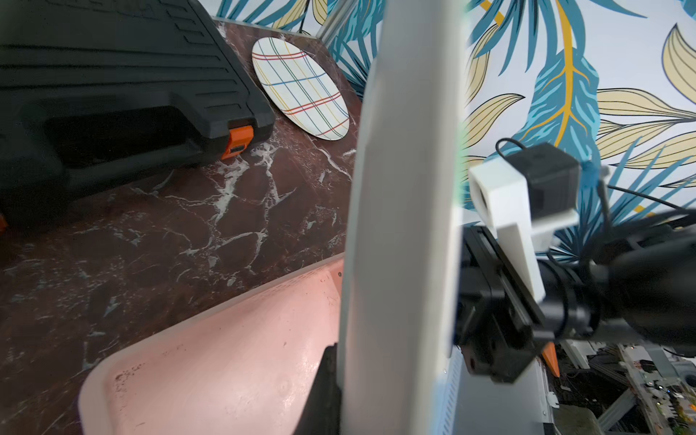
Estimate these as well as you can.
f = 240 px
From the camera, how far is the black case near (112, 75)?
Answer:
0.227 m from the camera.
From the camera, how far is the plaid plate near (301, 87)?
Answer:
0.562 m from the camera.
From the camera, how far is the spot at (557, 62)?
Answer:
0.552 m from the camera.
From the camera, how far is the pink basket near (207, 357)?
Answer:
0.252 m from the camera.
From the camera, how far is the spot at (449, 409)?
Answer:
0.468 m from the camera.
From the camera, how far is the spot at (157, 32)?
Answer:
0.278 m from the camera.
